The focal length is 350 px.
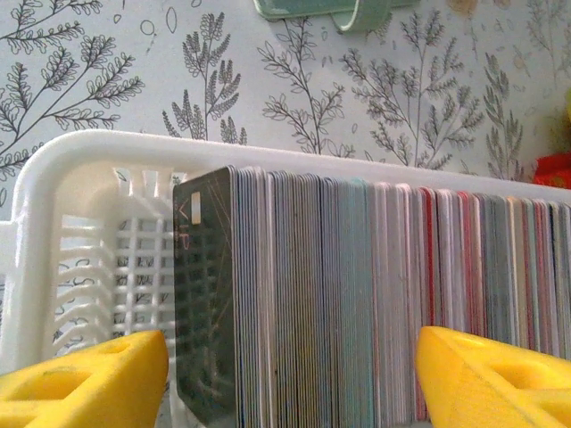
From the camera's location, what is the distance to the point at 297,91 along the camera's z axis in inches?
6.81

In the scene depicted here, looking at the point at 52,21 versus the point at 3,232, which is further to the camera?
the point at 52,21

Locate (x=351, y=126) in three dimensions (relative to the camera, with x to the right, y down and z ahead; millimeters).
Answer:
(33, -46, 184)

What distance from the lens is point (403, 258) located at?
0.398 ft

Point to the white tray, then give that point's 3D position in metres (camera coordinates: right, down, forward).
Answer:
(63, 178), at (-0.065, -0.010, 0.100)

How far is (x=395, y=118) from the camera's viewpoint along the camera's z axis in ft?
0.640

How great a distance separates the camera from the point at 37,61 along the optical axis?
0.432 ft

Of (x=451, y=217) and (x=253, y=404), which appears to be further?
(x=451, y=217)

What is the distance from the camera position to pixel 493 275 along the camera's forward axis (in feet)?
0.453

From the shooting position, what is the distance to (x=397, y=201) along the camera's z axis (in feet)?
0.400

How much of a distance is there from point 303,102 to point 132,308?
12.2 centimetres

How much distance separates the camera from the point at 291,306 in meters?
0.104

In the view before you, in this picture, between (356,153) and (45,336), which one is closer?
(45,336)

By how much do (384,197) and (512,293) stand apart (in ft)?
0.243

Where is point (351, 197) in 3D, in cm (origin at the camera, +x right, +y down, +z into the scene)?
(2.1, -0.5, 11.5)

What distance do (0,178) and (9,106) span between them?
0.027 meters

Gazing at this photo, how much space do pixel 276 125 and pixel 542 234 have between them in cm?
13.0

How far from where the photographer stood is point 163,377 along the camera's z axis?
9.2 centimetres
